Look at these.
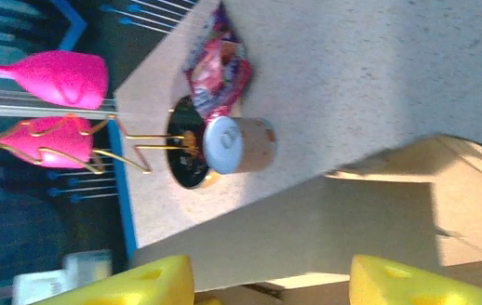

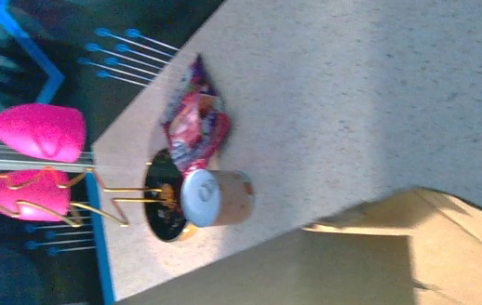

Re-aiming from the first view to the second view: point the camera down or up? up
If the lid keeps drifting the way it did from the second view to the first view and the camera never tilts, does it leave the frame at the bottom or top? top
